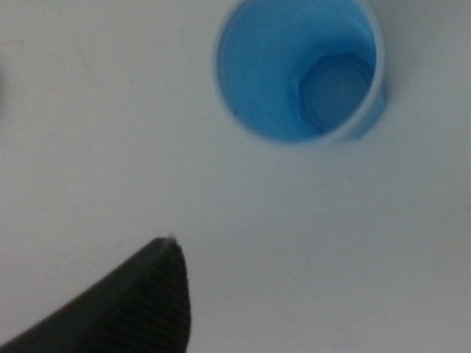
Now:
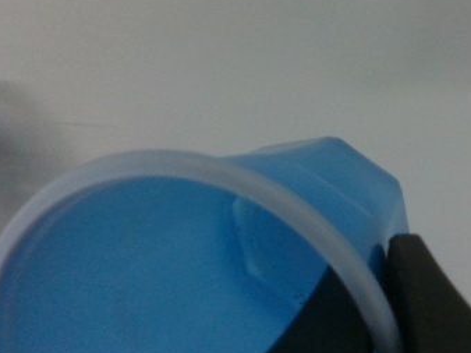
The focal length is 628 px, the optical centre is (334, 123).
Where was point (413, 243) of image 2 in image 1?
on the gripper
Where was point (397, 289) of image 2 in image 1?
on the gripper
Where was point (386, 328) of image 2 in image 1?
on the gripper
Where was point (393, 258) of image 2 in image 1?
on the gripper
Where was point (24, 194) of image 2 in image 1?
out of view
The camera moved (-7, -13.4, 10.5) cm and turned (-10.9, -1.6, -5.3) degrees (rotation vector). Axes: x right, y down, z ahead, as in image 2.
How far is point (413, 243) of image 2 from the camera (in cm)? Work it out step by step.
Match in image 1: it moves with the camera, so can't triangulate
Depth by eye ≈ 11.3 cm
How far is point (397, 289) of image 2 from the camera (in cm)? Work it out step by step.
Match in image 1: it moves with the camera, so can't triangulate
Depth by eye ≈ 9.7 cm
